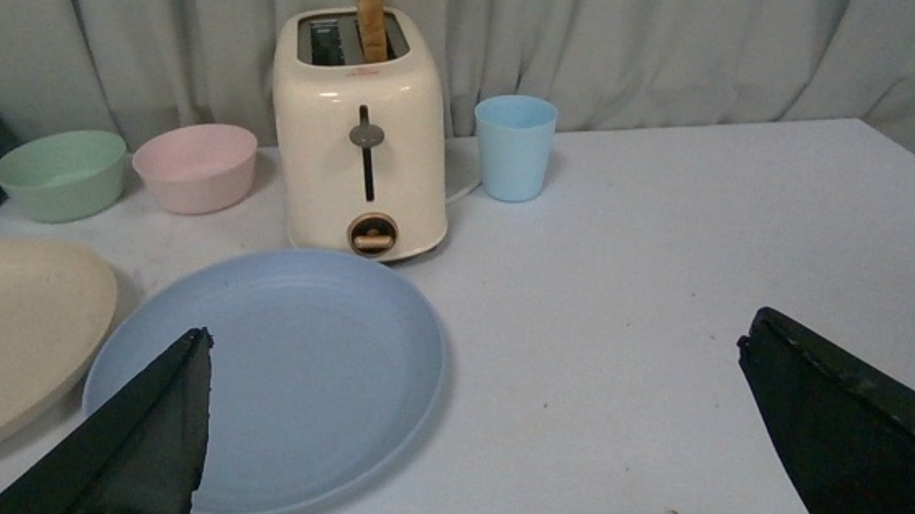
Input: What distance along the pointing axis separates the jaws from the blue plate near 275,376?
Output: roughly 23.5cm
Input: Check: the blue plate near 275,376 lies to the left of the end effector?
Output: yep
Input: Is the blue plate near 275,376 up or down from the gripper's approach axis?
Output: down
